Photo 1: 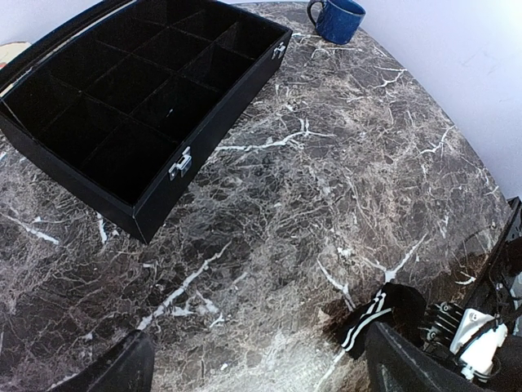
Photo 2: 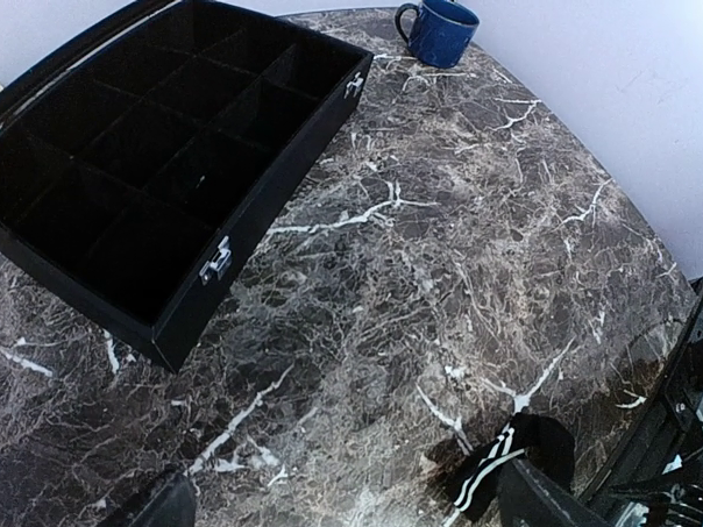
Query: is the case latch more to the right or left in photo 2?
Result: left
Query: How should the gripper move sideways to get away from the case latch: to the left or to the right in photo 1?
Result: right
